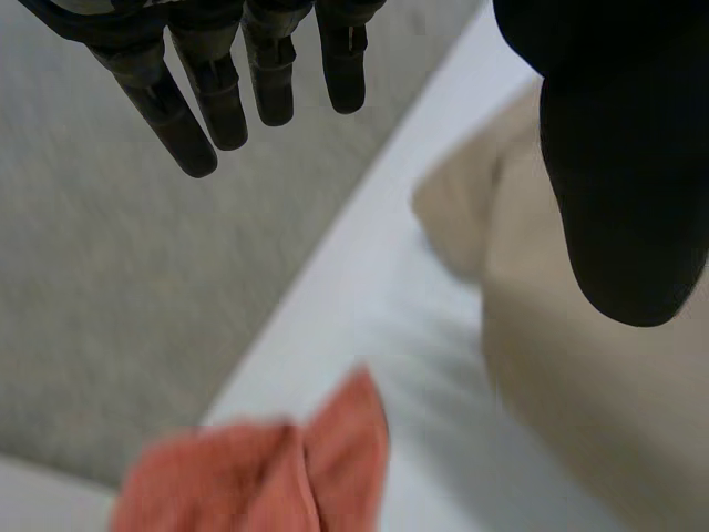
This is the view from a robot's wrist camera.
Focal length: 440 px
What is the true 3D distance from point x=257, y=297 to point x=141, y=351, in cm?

16.2 cm

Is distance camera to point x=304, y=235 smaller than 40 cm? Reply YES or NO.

NO

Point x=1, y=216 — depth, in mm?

Roughly 463 mm.

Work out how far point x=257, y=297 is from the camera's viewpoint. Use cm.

The depth is 60.9 cm.

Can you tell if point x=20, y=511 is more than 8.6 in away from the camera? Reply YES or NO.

YES

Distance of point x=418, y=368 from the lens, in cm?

Depth: 33.6 cm.

